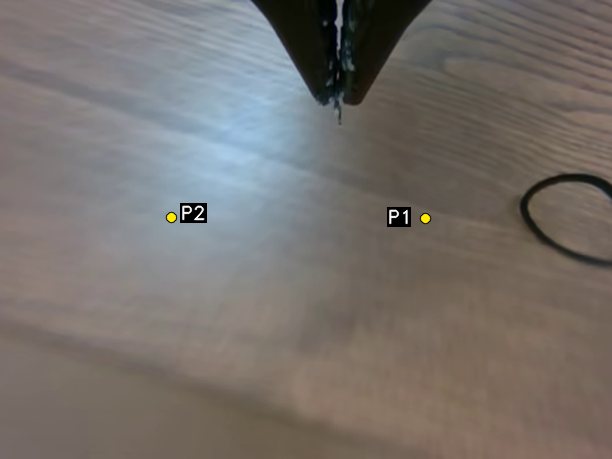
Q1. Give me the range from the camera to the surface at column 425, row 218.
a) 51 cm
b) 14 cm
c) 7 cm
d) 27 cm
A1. d

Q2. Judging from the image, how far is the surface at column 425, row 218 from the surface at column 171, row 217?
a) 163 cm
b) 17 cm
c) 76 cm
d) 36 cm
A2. b

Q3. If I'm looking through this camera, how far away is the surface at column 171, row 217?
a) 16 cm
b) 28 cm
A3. b

